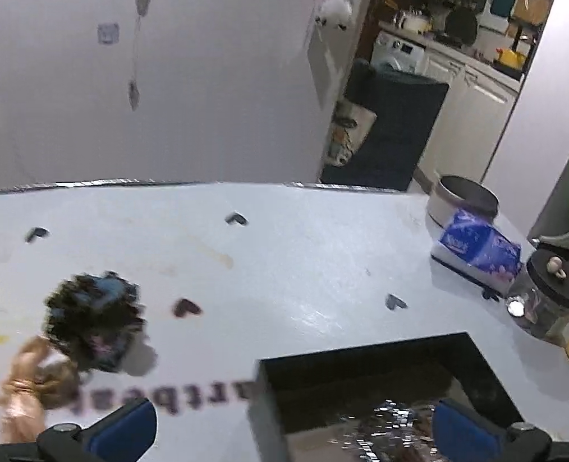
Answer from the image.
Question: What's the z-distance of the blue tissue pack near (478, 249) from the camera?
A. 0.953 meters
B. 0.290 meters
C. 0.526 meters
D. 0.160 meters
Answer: C

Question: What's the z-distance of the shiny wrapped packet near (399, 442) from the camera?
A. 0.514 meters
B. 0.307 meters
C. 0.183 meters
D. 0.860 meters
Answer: B

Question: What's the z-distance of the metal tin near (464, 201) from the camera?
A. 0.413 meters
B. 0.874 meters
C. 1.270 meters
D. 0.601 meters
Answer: D

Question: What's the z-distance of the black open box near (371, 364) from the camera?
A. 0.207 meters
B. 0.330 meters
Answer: B

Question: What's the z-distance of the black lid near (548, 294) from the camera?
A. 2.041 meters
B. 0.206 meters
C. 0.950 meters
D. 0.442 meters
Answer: D

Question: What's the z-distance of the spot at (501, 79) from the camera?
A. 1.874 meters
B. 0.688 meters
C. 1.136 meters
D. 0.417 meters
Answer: A

